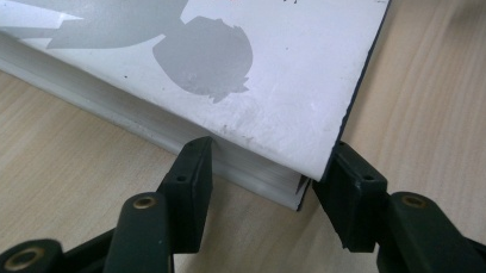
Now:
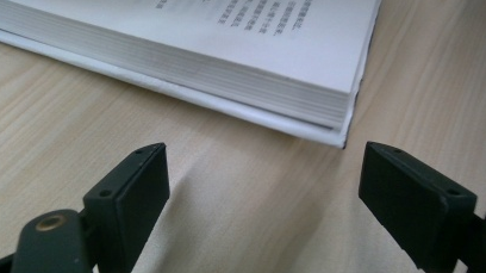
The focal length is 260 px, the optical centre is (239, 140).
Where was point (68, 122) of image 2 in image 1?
[37, 130]
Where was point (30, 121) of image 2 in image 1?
out of view
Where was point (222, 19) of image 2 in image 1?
moved
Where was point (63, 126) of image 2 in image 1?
[32, 135]
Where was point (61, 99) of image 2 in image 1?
[29, 106]
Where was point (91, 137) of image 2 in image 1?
[60, 144]
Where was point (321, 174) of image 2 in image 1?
hidden
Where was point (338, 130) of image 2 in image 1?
moved
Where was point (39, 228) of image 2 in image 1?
on the gripper
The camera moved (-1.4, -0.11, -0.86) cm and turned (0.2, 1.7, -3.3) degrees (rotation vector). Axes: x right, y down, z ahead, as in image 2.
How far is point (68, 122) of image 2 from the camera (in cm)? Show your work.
In image 1: (37, 130)
Lens distortion: small
Without the rotation = (37, 130) rotated by (-0.2, -1.7, 3.3) degrees = (25, 119)
Shift in x = 25 - 68 = -43 px
Pixels from centre = 25 - 239 = -214 px
Depth = (focal length * move right - pixels from centre * move ahead) / shift = (260 * (-1.4) - (-214) * (-0.86)) / (-43) = (-364 - 184.04) / (-43) = -548.04 / (-43) = 12.7 cm
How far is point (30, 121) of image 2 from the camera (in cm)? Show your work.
In image 1: out of view, so can't triangulate
Estimated depth ~ 12.5 cm
